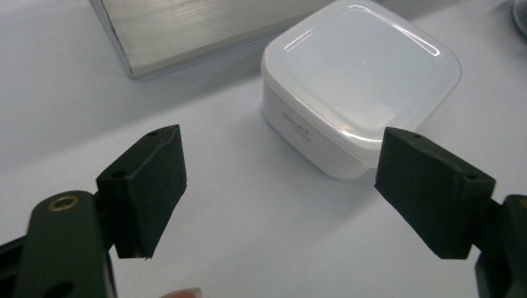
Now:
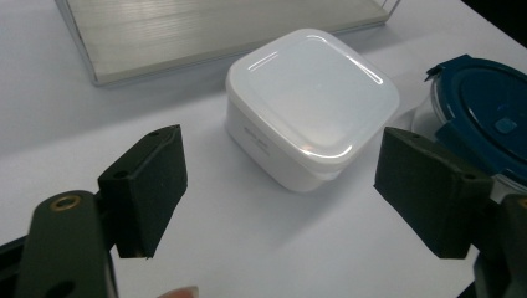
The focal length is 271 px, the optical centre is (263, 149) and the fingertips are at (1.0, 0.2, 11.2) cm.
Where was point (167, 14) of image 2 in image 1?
out of view
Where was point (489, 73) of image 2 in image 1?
out of view
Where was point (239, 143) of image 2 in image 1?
[277, 129]
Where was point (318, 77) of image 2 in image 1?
[362, 52]
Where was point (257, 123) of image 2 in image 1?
[296, 107]
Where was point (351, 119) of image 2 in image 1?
[401, 98]
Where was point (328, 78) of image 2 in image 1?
[374, 53]
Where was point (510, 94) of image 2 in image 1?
out of view
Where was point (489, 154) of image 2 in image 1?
out of view
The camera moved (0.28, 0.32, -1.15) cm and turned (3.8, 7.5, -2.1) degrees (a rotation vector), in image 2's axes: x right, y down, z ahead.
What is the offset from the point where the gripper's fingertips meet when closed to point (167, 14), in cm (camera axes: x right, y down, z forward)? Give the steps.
In image 1: out of view, so can't triangulate
Depth by eye ≈ 29.4 cm
Right of the camera ≈ -10.6 cm
Down from the camera ≈ -14.8 cm
Offset = (right, down, depth) − fingertips = (-10.6, -14.8, 29.4) − (1.0, 0.2, 11.2) = (-11.6, -15.0, 18.2) cm
Between the fingers? no
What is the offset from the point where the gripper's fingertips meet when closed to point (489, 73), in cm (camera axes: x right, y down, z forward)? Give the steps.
In image 1: out of view, so can't triangulate
Depth by eye ≈ 25.7 cm
Right of the camera ≈ 21.7 cm
Down from the camera ≈ -7.3 cm
Offset = (right, down, depth) − fingertips = (21.7, -7.3, 25.7) − (1.0, 0.2, 11.2) = (20.7, -7.5, 14.5) cm
Between the fingers? no
